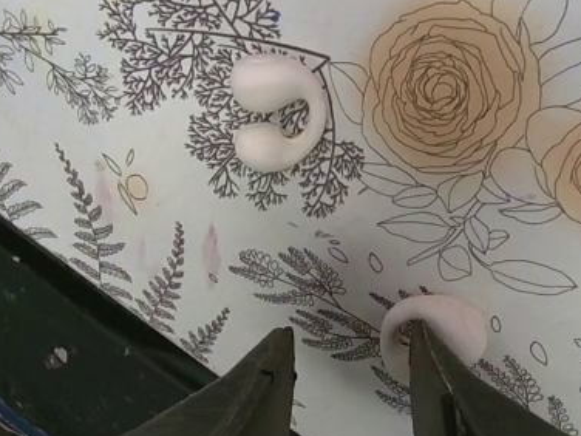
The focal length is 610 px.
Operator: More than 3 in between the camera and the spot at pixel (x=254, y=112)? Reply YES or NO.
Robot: YES
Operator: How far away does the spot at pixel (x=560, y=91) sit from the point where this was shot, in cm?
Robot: 13.0 cm
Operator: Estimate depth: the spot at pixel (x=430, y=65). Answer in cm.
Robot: 13.9 cm
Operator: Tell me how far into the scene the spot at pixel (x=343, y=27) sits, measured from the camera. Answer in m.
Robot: 0.145 m
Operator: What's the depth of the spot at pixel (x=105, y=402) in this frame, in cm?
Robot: 21.4 cm
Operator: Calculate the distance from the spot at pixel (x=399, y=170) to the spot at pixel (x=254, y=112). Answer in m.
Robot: 0.037 m
